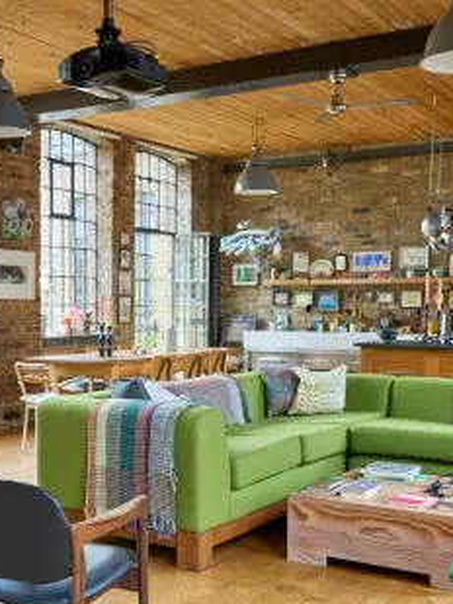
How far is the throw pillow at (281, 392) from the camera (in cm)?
617.6
